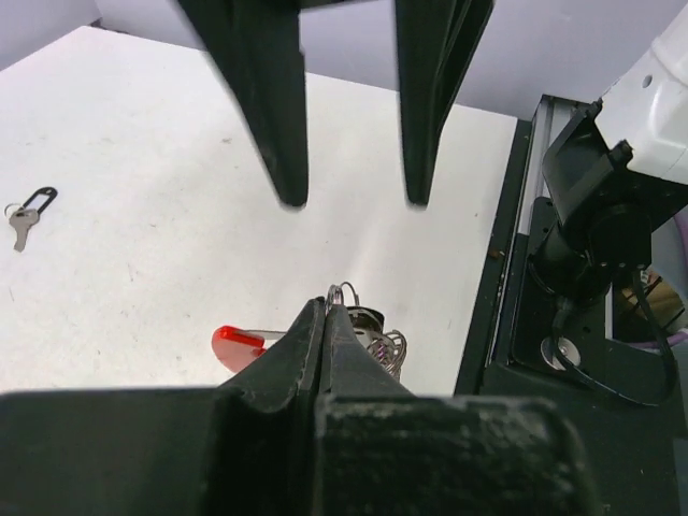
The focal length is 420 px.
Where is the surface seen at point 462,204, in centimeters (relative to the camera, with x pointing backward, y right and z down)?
(-43.9, 12.6, -6.0)

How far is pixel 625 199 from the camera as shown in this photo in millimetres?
257

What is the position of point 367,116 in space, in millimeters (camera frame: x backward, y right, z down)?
(-534, 32, -185)

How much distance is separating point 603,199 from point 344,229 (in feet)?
0.73

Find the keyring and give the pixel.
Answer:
(372, 335)

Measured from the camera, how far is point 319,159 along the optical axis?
480 mm

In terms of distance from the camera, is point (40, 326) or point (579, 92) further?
point (579, 92)

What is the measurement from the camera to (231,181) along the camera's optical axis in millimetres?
458

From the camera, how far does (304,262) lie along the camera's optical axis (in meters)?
0.39

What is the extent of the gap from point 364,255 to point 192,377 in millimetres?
181

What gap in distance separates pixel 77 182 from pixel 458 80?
0.45 metres

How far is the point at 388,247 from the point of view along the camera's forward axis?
0.40 metres

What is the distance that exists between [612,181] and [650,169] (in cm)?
1.9

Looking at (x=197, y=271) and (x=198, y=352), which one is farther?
(x=197, y=271)

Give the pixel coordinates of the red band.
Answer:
(239, 344)

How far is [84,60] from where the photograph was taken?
61.8 centimetres

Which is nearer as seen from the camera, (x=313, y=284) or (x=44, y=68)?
(x=313, y=284)

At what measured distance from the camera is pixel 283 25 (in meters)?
0.14

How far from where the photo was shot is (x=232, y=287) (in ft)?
1.22
